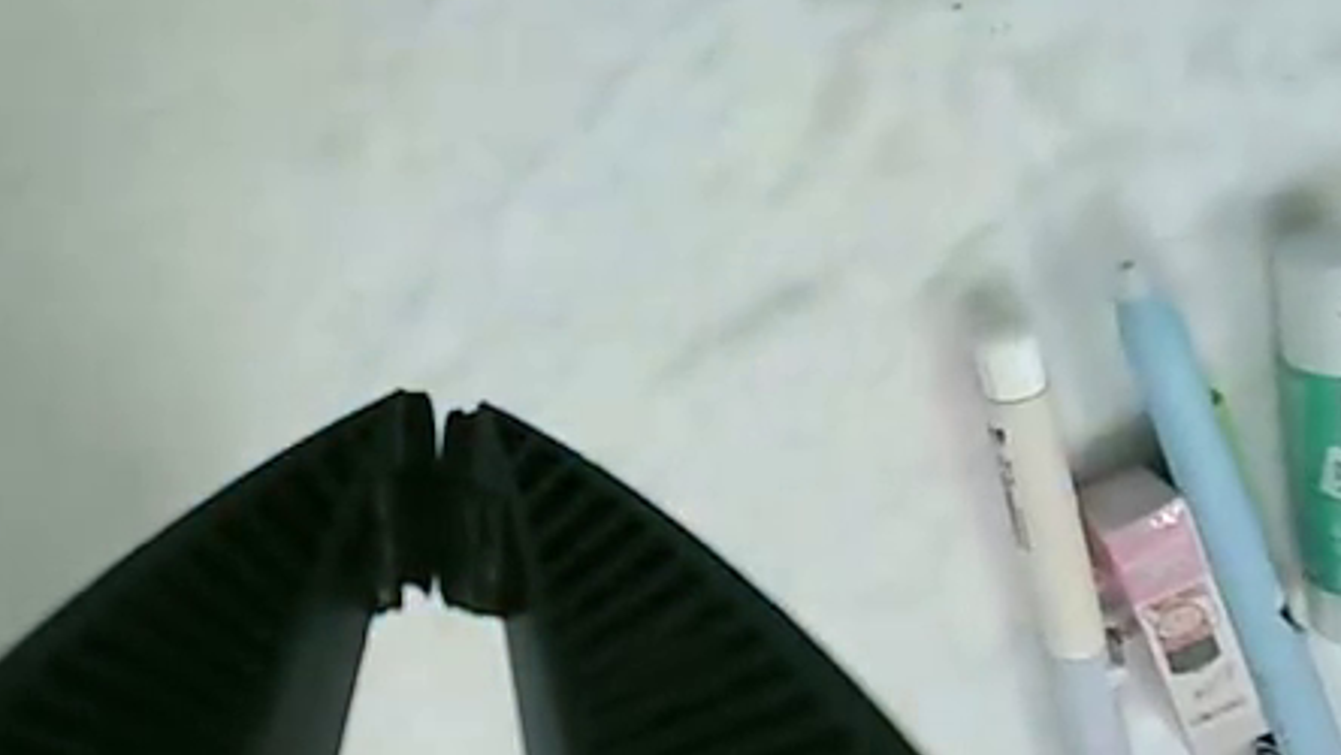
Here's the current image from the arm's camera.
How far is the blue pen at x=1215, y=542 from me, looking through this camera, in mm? 253
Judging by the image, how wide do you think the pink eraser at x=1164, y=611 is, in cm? 1.8
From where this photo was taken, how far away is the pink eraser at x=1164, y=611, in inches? 10.0
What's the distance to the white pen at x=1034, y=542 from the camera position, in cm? 25.1
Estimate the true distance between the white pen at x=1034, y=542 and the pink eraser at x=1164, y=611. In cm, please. 2.9
